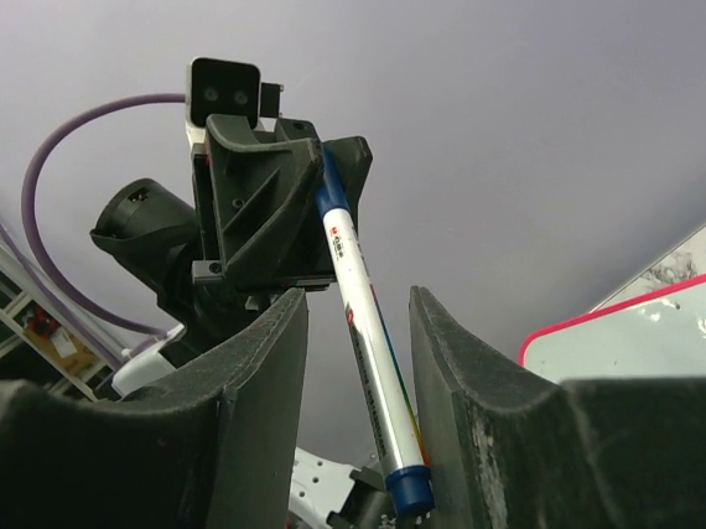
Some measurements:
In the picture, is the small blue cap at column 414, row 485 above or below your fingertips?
below
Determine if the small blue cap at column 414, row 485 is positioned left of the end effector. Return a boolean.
false
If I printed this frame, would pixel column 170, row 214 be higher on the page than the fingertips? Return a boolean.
true
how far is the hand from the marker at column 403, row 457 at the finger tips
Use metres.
0.047
